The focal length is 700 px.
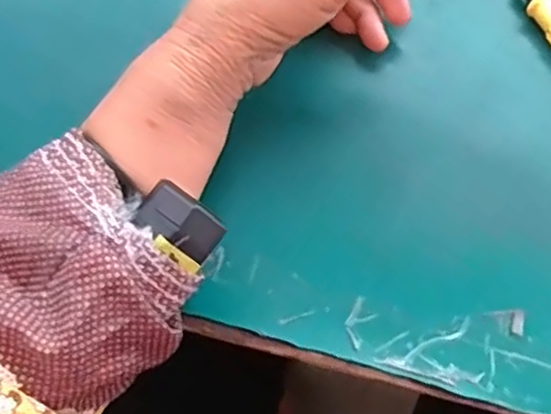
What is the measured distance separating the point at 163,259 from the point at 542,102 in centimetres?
21.7

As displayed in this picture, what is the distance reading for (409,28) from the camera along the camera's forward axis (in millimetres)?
370

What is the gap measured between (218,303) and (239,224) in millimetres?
40

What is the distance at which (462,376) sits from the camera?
1.019 feet

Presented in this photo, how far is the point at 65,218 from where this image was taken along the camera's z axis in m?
0.28

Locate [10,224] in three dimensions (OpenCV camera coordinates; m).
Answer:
(-0.102, 0.007, 0.284)

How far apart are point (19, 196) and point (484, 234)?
0.21m

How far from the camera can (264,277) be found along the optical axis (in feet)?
1.09

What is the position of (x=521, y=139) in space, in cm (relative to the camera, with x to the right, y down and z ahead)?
(12.7, -3.5, 35.2)

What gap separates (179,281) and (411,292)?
118 mm

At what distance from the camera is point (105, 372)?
0.27 meters

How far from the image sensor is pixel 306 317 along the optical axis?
32.3 cm

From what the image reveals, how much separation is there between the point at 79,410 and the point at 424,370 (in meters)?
0.15

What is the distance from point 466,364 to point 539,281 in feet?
0.18

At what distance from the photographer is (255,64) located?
31.9cm

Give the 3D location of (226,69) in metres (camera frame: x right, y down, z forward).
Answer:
(-0.020, -0.059, 0.304)

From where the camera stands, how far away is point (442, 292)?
12.84 inches

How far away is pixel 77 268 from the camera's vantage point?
26.5cm
